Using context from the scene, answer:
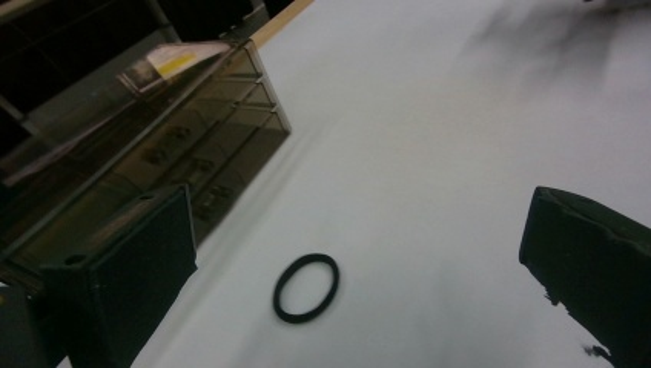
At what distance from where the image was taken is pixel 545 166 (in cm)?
24.5

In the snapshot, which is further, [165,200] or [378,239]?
[378,239]

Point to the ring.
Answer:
(306, 289)

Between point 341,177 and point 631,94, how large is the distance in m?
0.245

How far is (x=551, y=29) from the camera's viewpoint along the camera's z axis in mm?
353

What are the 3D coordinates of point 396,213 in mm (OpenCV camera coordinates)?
(54, 22, 252)

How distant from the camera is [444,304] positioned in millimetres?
200

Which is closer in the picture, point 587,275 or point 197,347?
point 587,275

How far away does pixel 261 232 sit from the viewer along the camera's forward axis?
27.5cm

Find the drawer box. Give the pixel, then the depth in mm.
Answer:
(145,144), 226 mm

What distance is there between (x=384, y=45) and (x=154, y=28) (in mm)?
1623

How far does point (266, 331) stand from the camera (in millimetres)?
218

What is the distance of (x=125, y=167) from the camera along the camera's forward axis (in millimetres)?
219

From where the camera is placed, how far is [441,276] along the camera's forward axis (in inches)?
8.33

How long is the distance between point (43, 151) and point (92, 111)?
5.3cm

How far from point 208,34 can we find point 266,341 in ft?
6.441

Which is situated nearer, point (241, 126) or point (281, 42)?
point (241, 126)

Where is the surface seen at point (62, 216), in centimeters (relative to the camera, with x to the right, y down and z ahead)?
(-15.5, 1.9, 19.4)

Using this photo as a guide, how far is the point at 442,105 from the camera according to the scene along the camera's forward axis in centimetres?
32.1
